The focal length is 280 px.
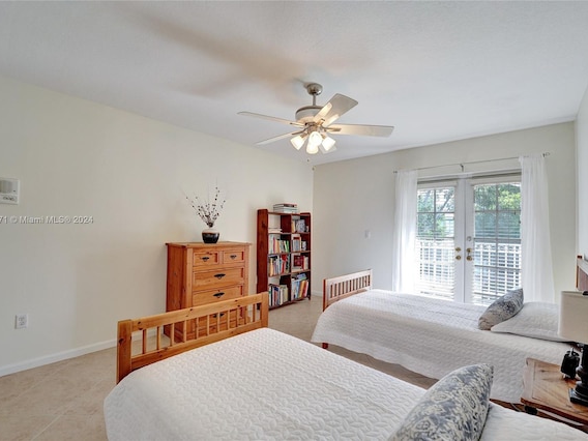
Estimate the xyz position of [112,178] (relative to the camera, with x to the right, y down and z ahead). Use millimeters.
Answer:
(-1871, -432, 2864)

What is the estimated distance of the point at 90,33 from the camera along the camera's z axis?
1.72 m

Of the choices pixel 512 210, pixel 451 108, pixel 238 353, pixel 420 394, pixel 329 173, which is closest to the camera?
pixel 420 394

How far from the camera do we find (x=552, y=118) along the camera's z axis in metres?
2.92

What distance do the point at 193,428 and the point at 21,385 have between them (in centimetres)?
213

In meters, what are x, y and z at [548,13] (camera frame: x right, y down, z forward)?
(1.36, -1.11, 1.51)

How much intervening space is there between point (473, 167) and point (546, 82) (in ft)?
4.61

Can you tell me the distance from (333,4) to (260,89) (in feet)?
3.38

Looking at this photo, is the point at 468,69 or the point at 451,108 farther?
the point at 451,108

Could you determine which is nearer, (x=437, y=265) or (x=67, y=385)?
(x=67, y=385)

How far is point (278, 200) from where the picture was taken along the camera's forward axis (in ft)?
15.2

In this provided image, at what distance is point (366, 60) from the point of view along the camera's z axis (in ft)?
6.34

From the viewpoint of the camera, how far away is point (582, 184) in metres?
2.51

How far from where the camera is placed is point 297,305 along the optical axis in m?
4.41

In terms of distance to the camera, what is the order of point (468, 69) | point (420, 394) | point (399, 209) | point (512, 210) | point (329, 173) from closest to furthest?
point (420, 394) → point (468, 69) → point (512, 210) → point (399, 209) → point (329, 173)

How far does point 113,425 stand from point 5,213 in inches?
82.9

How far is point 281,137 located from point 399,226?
237 centimetres

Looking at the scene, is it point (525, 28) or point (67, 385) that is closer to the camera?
point (525, 28)

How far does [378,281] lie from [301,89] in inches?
121

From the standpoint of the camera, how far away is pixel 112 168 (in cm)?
286

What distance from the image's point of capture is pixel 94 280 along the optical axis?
9.00 feet

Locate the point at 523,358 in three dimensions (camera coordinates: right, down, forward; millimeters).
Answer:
(1472, 888, 1810)

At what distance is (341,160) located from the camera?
4827mm
